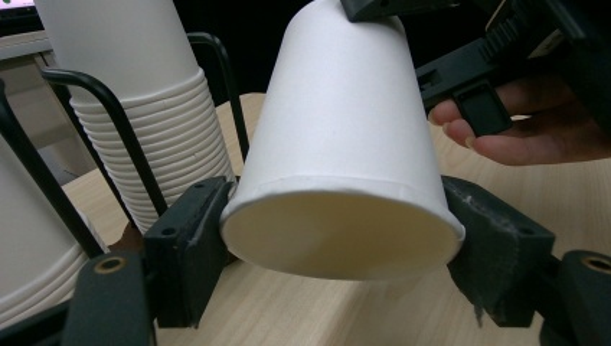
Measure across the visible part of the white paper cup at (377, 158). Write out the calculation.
Real span ≈ 4.5 cm
Endpoints: (262, 118), (440, 180)
Apparent span = √((440 - 262)² + (180 - 118)²) = 188 px
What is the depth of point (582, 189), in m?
0.226
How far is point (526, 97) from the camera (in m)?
0.154
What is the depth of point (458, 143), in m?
0.163
